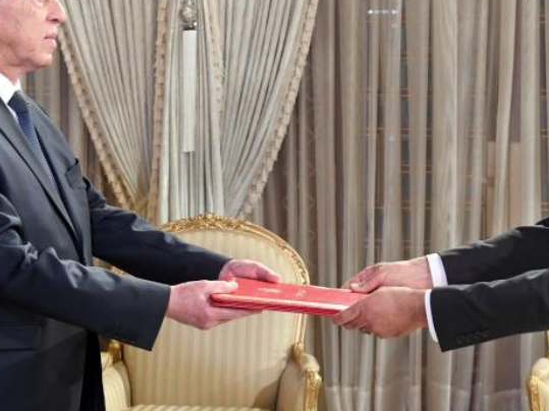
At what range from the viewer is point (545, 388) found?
373 cm

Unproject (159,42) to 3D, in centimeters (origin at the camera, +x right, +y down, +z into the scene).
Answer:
(-46, -65, 496)

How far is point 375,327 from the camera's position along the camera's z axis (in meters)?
2.62

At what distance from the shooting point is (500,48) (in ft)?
16.1

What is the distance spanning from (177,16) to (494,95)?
131 cm

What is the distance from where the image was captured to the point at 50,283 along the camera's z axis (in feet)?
7.26

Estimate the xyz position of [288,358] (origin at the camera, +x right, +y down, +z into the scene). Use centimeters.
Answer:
(5, 51, 412)

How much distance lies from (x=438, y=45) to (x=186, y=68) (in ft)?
3.29

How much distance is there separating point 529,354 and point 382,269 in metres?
2.15

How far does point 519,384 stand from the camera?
5.09 meters

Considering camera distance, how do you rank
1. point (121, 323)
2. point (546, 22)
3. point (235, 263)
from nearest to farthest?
1. point (121, 323)
2. point (235, 263)
3. point (546, 22)

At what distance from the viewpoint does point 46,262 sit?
87.7 inches

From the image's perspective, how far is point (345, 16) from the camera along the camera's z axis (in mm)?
4994

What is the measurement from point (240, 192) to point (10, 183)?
2776 mm

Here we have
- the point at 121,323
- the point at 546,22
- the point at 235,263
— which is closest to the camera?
the point at 121,323

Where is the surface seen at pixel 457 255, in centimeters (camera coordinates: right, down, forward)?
(44, 12, 295)

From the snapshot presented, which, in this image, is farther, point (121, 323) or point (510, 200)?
point (510, 200)

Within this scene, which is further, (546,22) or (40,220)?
(546,22)

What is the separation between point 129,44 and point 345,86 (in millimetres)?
887

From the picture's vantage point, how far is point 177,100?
4.95 m

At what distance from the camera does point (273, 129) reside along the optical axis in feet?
16.4

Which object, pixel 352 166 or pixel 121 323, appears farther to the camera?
pixel 352 166

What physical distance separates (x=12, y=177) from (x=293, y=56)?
279 cm
